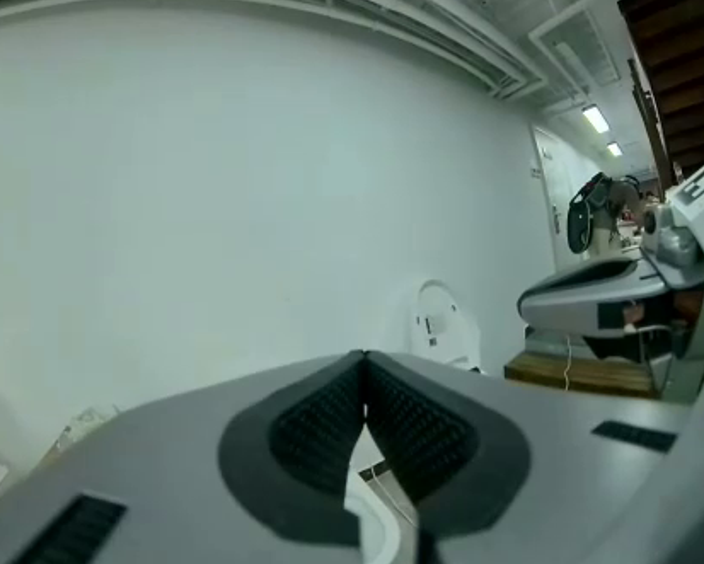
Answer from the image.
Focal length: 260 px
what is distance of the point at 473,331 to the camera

136.0 cm

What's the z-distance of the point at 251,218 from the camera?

99.5 cm

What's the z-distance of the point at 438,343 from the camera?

132.0 cm

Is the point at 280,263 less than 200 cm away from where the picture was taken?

yes

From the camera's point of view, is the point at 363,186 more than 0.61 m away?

yes

